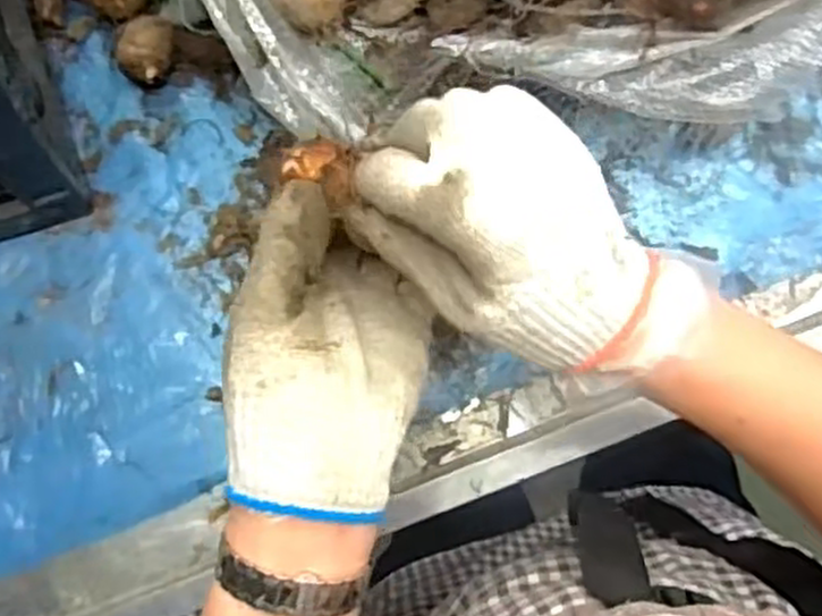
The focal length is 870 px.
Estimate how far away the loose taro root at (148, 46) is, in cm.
55.8
